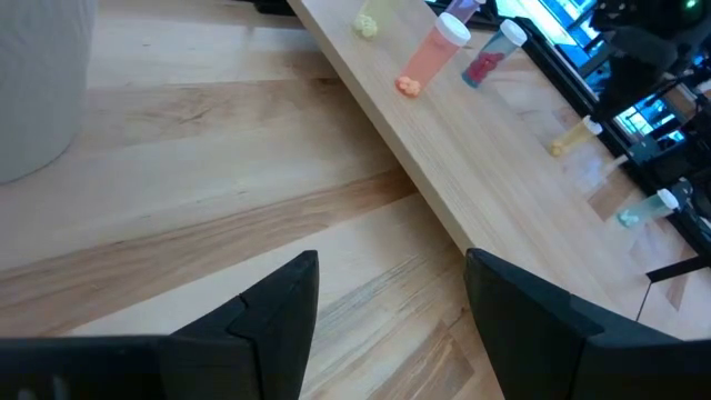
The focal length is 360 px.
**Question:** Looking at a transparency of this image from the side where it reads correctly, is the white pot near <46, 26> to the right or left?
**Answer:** left

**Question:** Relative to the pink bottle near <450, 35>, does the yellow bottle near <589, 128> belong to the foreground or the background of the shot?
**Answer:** the background

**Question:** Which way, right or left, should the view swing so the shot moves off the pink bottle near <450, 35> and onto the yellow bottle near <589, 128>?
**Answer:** right

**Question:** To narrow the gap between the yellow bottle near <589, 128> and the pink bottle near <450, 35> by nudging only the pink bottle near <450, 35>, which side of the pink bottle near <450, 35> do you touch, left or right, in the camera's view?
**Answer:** left

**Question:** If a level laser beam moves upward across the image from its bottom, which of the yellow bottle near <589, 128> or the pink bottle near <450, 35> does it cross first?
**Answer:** the yellow bottle

